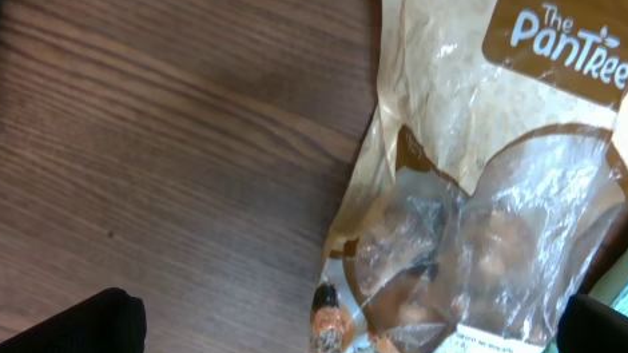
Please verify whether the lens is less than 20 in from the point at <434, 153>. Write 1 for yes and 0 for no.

1

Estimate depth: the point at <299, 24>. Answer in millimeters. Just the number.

196

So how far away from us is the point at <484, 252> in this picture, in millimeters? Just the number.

177

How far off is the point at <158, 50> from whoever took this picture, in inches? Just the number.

8.2

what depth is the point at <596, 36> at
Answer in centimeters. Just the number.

14.9

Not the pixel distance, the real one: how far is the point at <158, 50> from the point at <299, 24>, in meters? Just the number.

0.069

